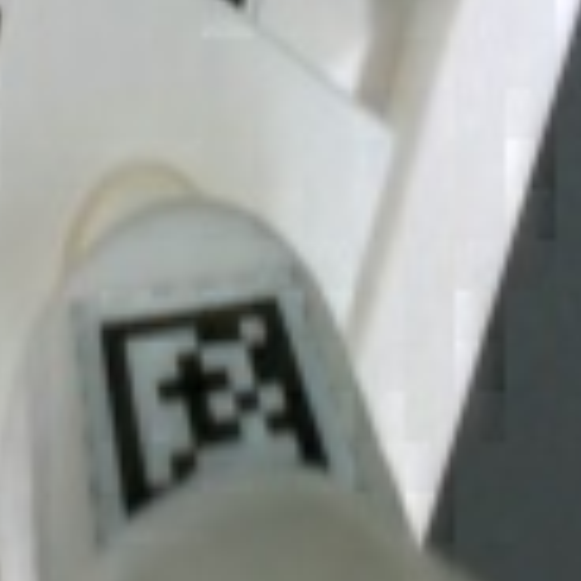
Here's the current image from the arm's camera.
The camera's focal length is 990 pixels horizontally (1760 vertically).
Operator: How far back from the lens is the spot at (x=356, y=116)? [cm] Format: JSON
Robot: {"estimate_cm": 14.5}
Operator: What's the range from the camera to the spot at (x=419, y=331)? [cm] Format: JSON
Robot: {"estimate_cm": 18.7}
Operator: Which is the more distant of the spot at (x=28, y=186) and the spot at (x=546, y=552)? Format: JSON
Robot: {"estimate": "spot at (x=546, y=552)"}
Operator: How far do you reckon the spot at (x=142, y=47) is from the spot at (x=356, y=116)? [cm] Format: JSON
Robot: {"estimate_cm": 3.1}
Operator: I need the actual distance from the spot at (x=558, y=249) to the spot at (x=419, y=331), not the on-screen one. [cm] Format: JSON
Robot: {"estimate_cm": 5.1}
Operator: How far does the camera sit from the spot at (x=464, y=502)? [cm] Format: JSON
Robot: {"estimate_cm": 22.7}
